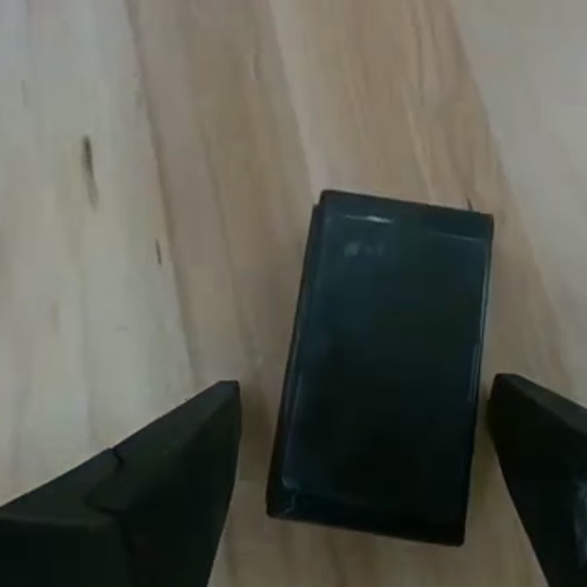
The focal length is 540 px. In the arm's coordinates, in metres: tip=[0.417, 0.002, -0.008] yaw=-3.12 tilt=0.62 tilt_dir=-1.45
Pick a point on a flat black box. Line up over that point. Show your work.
Flat black box: at (382, 367)
Going straight down, the gripper lands at: (373, 399)
Error right in the image ≈ 0.001 m
Error up in the image ≈ 0.004 m
Image right, in the arm's axes = (cos(yaw), sin(yaw)) = (cos(-3.12), sin(-3.12)) = (-1.000, -0.022)
Image up, in the arm's axes = (-sin(yaw), cos(yaw)) = (0.022, -1.000)
Move = error right · image right + error up · image up = 0.001 · (-1.000, -0.022) + 0.004 · (0.022, -1.000) = (-0.001, -0.004) m
Goal = tip + move = (0.417, 0.002) + (-0.001, -0.004) = (0.416, -0.002) m
Length of the move = √((-0.001)² + (-0.004)²) = 0.004 m
Lined up already (within 0.02 m)? 0.004 < 0.02, so yes
